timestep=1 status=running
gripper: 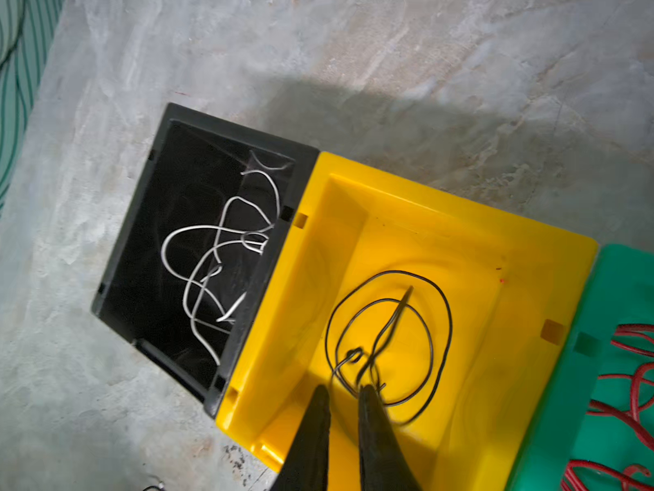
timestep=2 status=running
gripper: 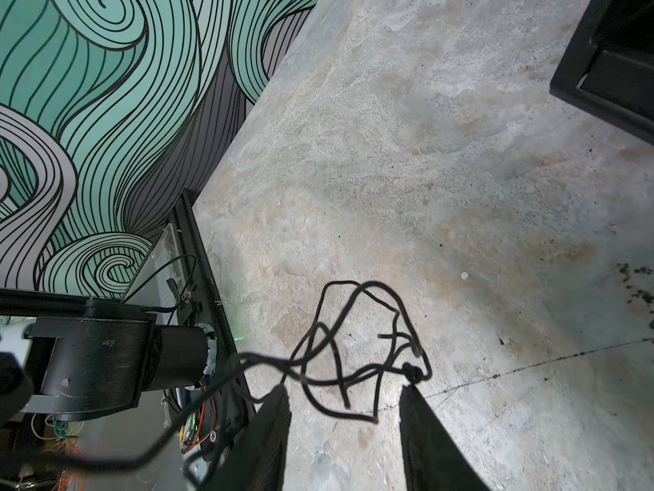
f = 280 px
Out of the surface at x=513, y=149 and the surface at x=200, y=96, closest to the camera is the surface at x=513, y=149.
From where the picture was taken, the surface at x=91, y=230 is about 20 in away.
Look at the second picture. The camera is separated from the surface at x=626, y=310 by 5 in.
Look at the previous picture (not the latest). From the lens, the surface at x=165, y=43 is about 13 in away.
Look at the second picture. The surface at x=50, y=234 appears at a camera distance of 19 in.
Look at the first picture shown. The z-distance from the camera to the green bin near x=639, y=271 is 3 in.
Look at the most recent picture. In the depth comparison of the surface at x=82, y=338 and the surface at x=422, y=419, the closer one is the surface at x=422, y=419.
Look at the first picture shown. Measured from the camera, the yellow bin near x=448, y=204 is 4 in away.
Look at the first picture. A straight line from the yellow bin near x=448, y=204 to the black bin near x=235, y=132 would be 5 in long.
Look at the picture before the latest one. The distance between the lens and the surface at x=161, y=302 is 9 in.
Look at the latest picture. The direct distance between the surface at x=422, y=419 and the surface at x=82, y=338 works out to 11 in.
